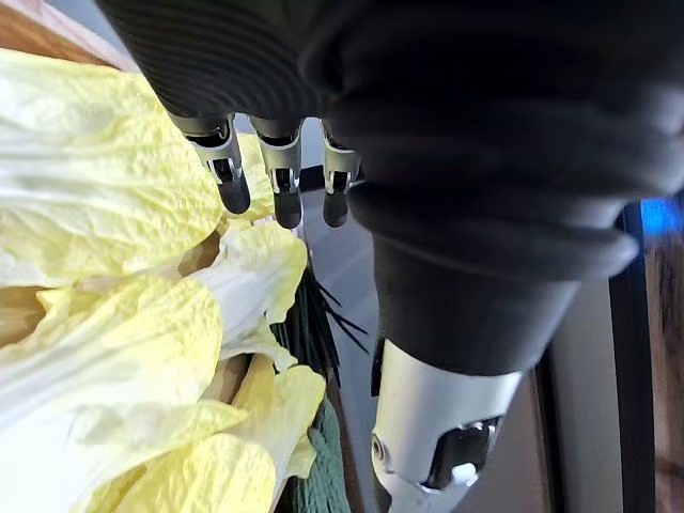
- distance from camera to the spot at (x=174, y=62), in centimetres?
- The spot at (x=174, y=62) sits about 7.2 cm away.
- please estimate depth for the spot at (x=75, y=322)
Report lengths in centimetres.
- The camera is 16.0 cm from the spot at (x=75, y=322).
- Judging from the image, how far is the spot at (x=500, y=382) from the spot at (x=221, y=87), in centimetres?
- approx 9.2 cm
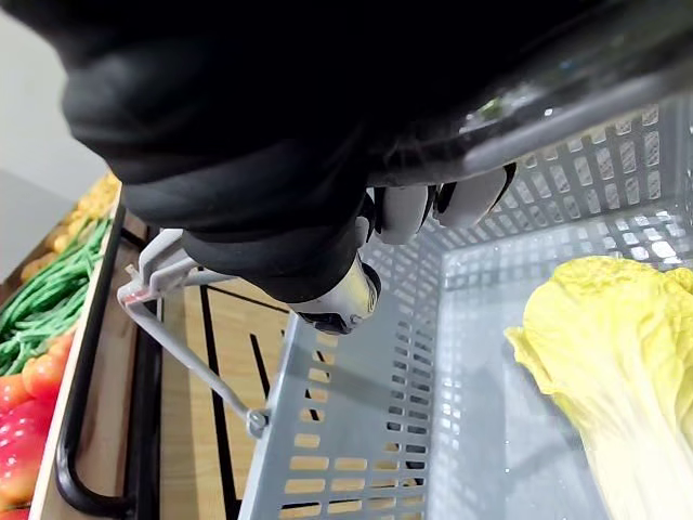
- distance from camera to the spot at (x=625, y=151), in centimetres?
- The spot at (x=625, y=151) sits about 23.1 cm away.
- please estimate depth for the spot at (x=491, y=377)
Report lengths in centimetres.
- The camera is 29.5 cm from the spot at (x=491, y=377).
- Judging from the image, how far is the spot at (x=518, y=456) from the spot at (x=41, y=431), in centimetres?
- approx 48.8 cm
